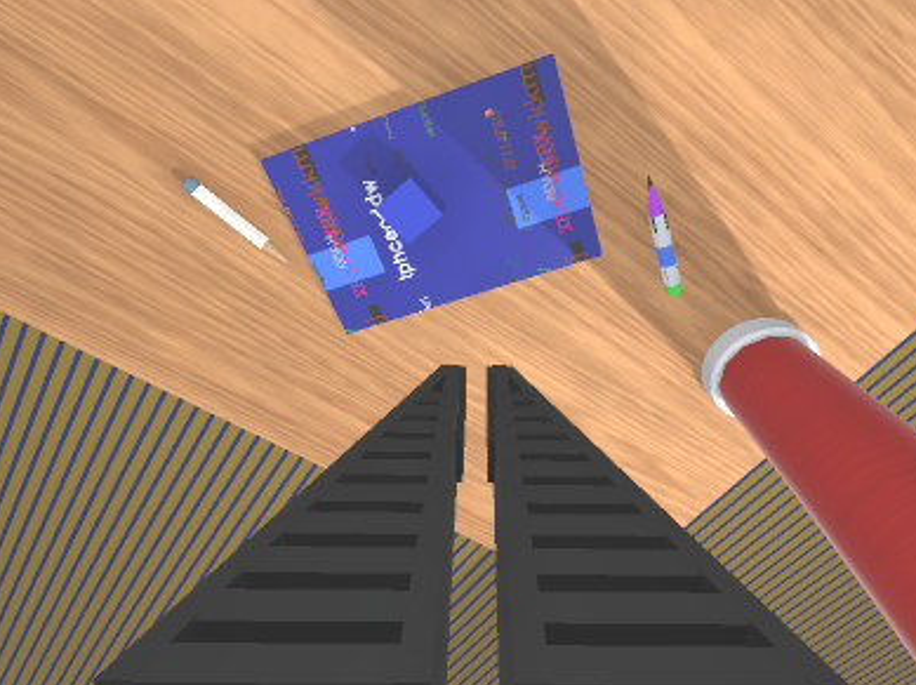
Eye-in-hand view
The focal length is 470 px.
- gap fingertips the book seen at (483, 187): 23.0 centimetres
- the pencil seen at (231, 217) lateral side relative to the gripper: Left
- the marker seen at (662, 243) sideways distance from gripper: Right by 13.6 centimetres
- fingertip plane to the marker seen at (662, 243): 23.0 centimetres
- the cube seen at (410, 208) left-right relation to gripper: Left
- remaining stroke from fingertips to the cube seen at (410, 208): 19.8 centimetres
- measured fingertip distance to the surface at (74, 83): 36.7 centimetres
